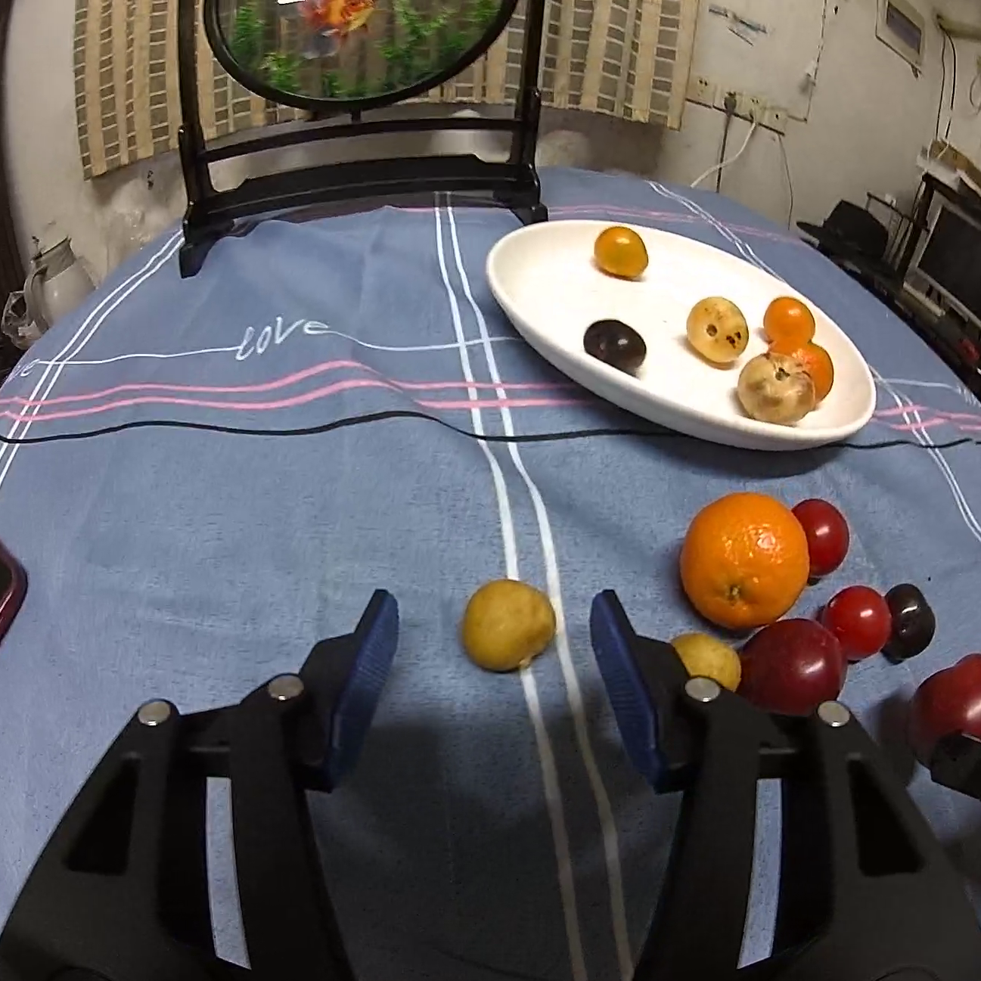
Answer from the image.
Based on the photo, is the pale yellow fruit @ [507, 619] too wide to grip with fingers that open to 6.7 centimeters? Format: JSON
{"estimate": false}
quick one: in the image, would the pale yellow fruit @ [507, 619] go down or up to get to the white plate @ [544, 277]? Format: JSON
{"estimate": "up"}
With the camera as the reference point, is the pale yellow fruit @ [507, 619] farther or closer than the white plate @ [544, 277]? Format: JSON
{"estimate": "closer"}
